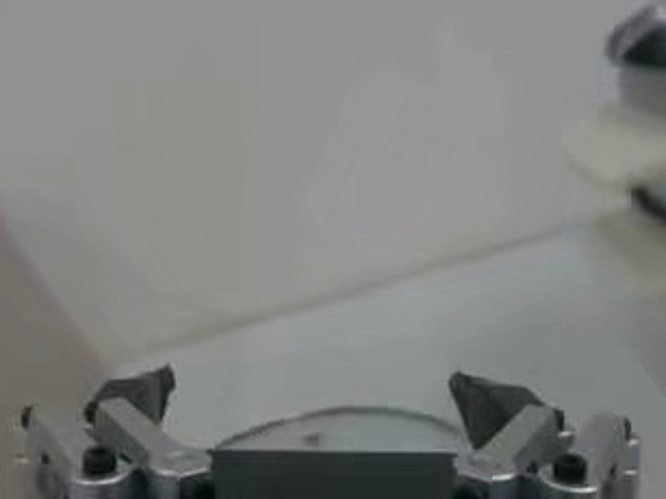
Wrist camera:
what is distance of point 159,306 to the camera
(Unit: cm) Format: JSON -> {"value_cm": 70.8}
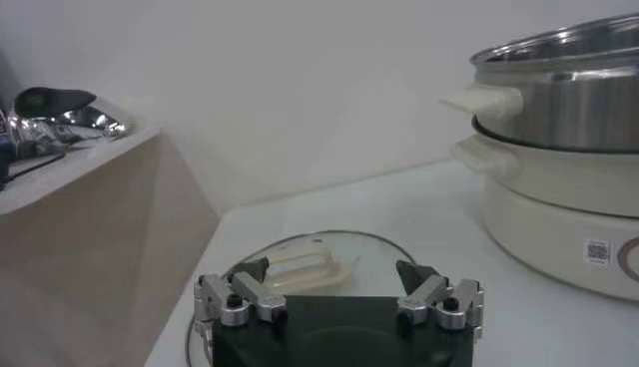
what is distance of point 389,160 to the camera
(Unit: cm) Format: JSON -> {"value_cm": 67.5}
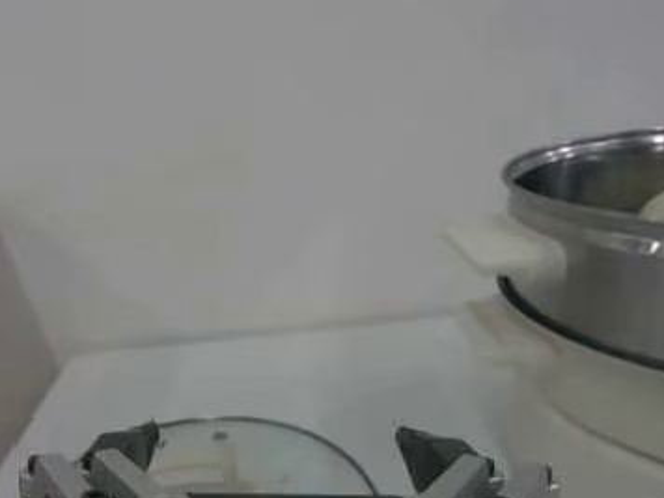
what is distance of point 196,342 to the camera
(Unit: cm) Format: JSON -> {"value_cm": 71.2}
